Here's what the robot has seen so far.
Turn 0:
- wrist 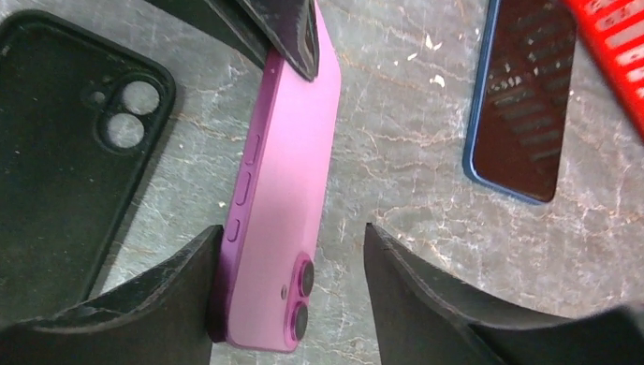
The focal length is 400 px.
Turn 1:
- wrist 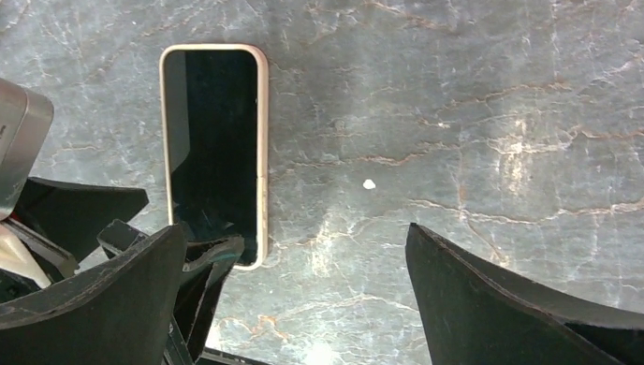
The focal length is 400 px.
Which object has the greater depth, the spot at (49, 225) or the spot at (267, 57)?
the spot at (267, 57)
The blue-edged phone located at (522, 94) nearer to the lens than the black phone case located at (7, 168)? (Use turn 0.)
no
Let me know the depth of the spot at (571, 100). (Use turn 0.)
about 11.9 in
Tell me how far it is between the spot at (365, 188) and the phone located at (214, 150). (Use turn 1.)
about 4.0 in
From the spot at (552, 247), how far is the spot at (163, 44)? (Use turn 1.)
about 10.8 in
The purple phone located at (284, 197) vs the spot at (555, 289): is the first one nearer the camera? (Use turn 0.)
yes
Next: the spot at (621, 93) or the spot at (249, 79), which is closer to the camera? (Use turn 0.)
the spot at (249, 79)
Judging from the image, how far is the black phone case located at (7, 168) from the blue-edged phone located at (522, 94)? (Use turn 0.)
about 11.4 in
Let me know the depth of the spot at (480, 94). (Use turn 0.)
about 10.3 in
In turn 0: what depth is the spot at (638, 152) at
about 12.7 in
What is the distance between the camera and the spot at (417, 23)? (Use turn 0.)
about 10.1 in
